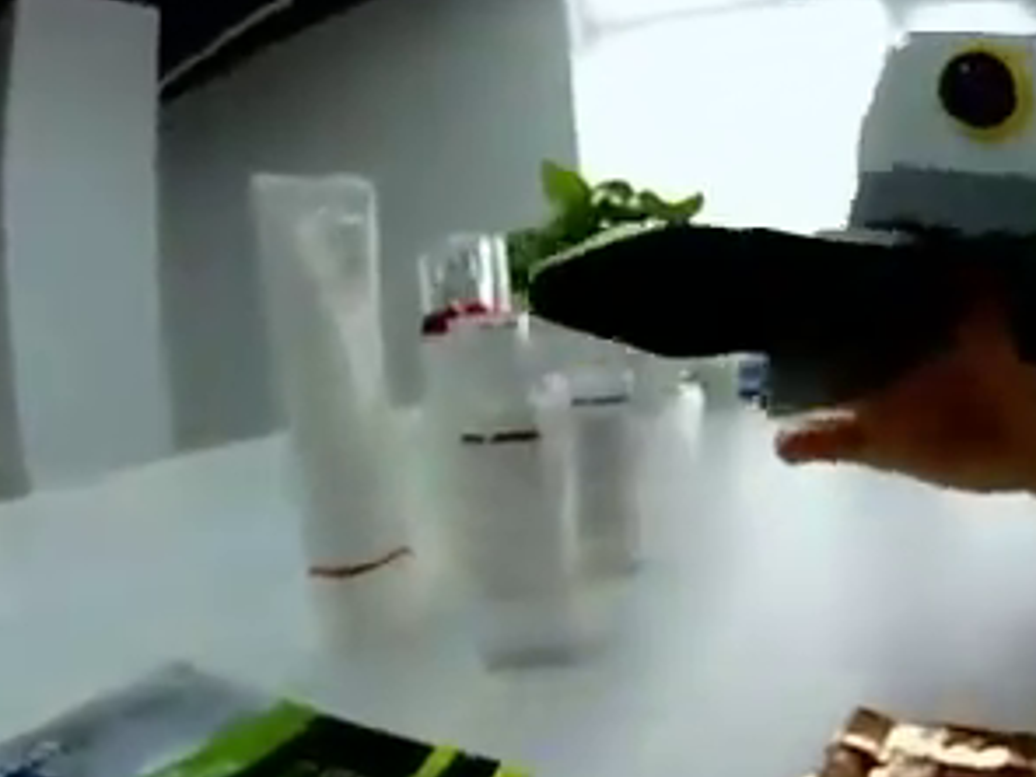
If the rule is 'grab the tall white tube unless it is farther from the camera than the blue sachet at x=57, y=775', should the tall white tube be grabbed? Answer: no
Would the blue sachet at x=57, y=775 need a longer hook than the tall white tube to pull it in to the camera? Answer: no
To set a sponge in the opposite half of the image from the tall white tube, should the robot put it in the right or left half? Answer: right
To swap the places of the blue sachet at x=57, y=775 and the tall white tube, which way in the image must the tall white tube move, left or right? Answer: left
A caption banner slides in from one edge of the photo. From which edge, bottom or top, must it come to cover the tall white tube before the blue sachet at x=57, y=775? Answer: top
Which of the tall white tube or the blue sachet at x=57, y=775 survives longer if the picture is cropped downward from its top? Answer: the blue sachet
